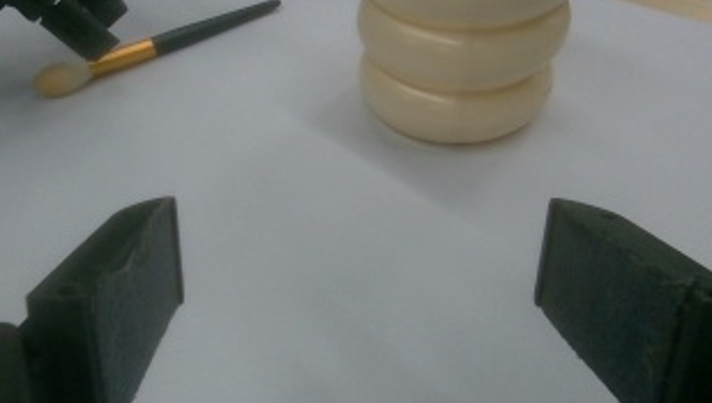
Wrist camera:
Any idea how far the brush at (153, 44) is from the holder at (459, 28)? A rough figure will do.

221 millimeters

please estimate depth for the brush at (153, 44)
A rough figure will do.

333 millimeters

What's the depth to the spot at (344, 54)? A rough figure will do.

335 millimeters

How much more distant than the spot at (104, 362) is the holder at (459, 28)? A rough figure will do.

153 millimeters

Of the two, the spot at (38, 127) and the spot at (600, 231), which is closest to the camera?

the spot at (600, 231)

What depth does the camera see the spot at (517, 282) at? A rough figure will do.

211 millimeters

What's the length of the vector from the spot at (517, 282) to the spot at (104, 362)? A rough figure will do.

177 millimeters

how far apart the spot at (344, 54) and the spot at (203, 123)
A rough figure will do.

108 millimeters

